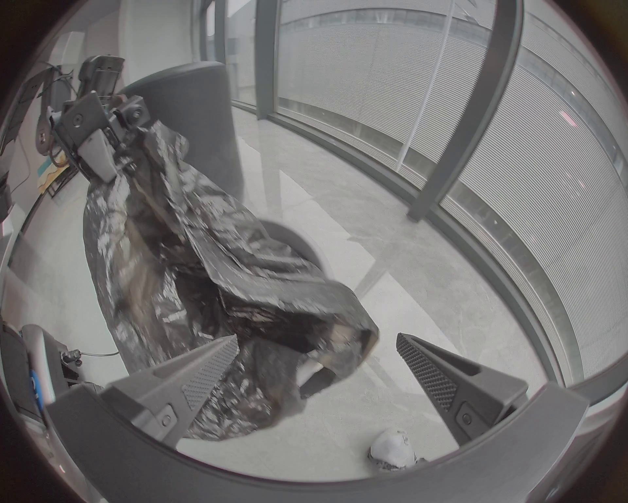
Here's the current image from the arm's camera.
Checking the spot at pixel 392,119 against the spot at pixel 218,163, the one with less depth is the spot at pixel 218,163.
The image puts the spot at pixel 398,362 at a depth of 33 cm.
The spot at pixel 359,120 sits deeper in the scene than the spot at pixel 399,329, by 30 cm.
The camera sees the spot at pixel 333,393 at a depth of 29 cm.
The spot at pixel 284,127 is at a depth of 98 cm.
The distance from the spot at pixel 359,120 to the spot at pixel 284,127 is 58 cm.
